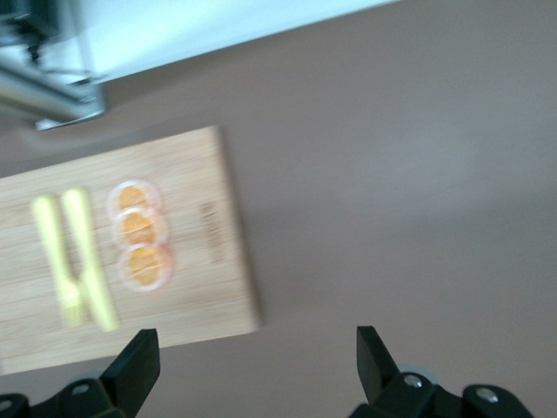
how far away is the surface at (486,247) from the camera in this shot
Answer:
368 millimetres
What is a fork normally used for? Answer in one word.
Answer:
Eating
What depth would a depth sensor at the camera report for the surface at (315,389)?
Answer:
397 millimetres
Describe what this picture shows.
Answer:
A light wooden board with yellow utensils and round citrus-slice designs on it lies on a grey-brown surface, with black gripper fingers at the bottom edge and a blurry metallic object at the top left.
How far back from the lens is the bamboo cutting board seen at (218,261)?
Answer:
387 millimetres
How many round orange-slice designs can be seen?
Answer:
Three
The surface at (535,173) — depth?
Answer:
359 millimetres
